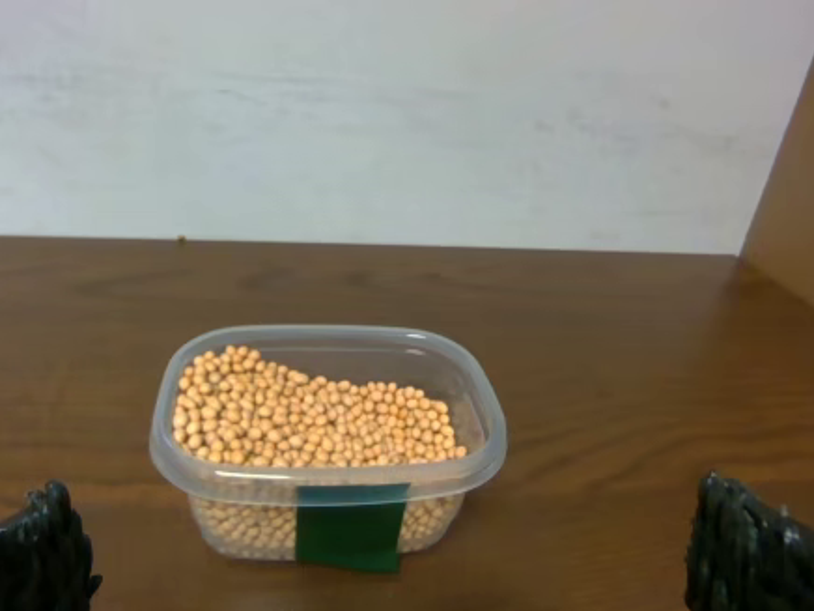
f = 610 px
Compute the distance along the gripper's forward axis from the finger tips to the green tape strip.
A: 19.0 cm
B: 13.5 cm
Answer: B
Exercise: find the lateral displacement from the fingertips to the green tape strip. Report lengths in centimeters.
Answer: 1.2 cm left
